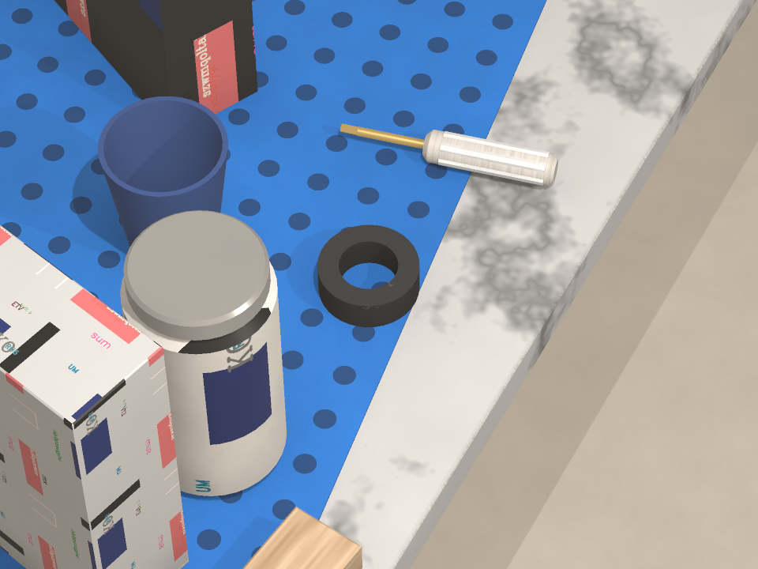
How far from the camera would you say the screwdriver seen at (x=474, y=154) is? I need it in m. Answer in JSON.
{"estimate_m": 1.56}
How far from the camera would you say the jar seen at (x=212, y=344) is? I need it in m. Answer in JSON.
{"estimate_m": 1.34}
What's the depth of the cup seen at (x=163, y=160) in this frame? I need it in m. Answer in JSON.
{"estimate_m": 1.53}
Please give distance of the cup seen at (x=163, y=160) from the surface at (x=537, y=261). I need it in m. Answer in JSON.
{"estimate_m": 0.21}
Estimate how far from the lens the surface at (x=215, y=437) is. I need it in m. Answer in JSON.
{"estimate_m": 1.40}
